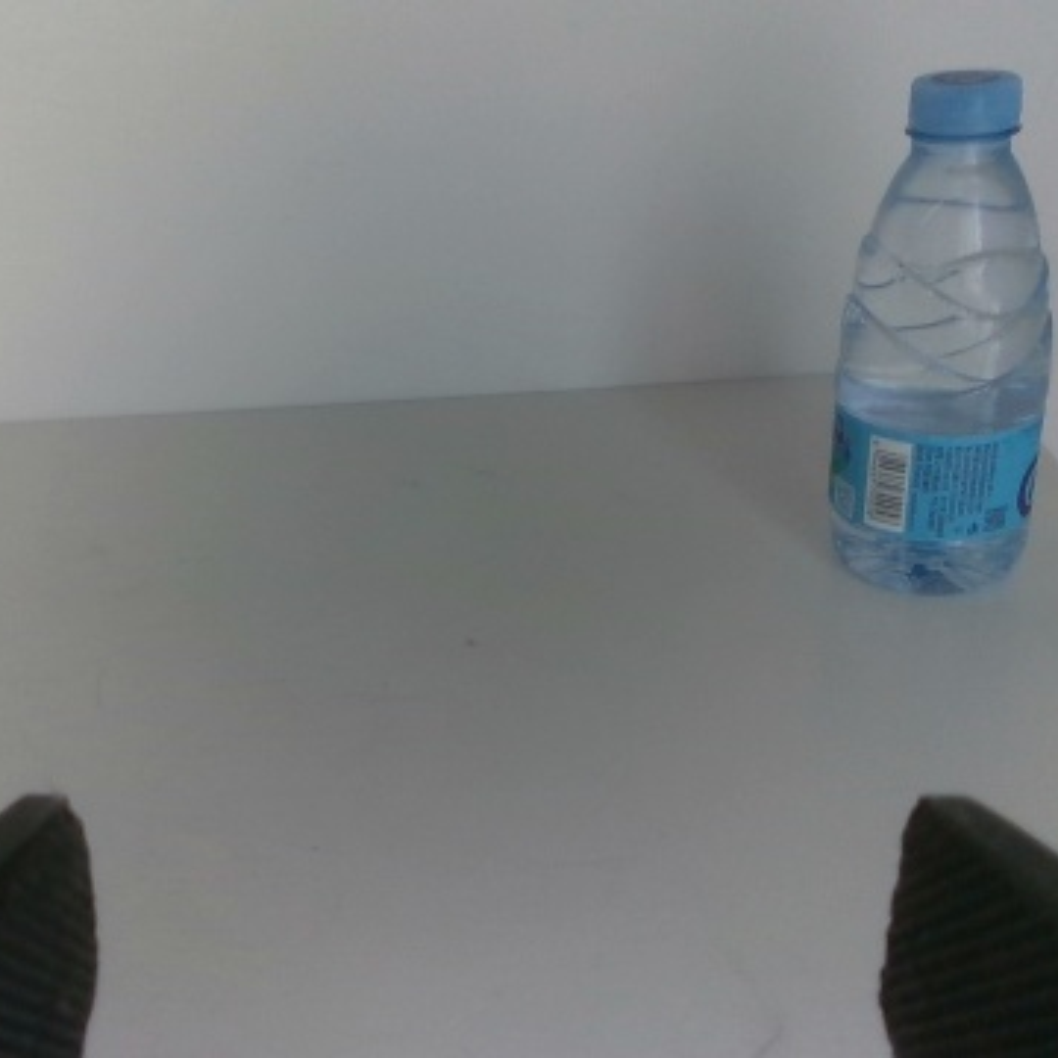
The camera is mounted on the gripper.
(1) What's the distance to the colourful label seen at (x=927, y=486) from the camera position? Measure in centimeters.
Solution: About 42cm.
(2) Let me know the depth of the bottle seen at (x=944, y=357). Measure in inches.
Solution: About 16in.
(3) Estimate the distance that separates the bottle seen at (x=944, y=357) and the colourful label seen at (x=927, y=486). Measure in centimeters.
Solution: About 4cm.
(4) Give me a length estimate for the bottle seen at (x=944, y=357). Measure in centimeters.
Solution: About 16cm.
